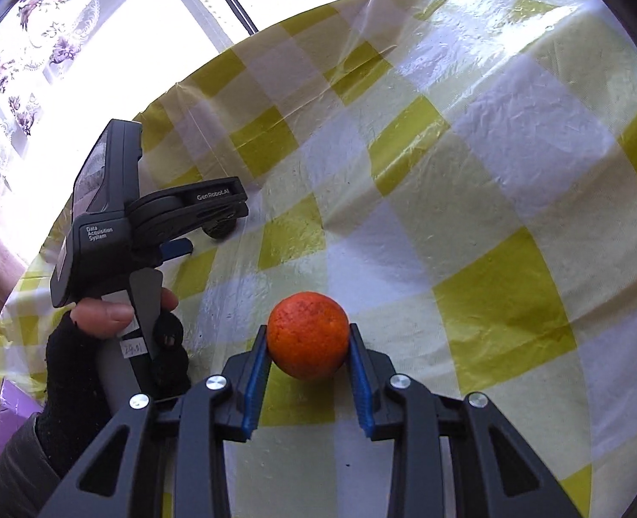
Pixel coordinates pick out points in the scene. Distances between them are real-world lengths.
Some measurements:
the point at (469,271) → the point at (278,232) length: 15.0 cm
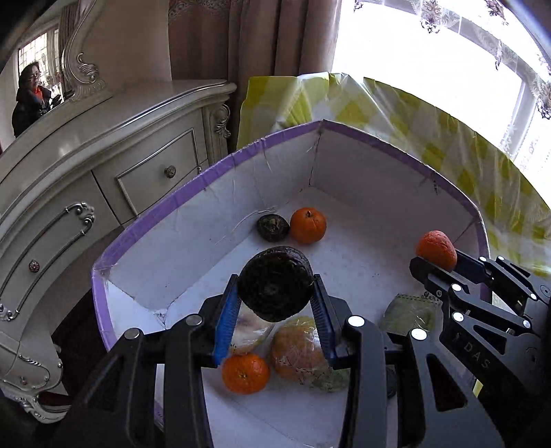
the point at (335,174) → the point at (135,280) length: 28.2 cm
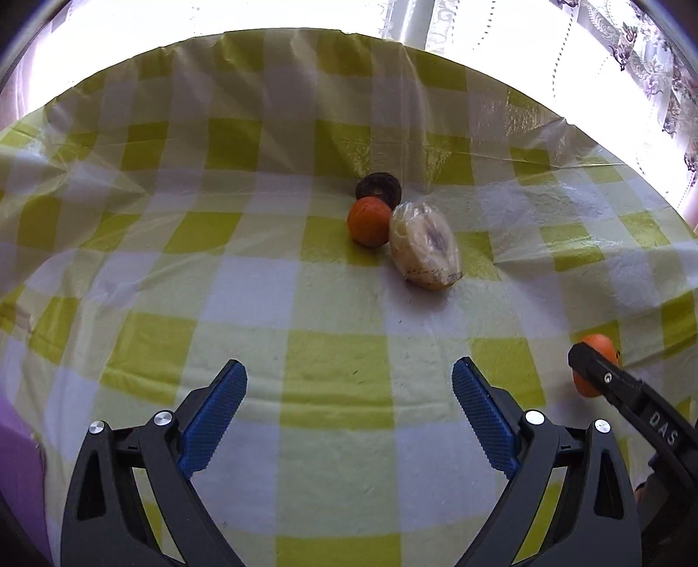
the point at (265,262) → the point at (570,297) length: 25.6 cm
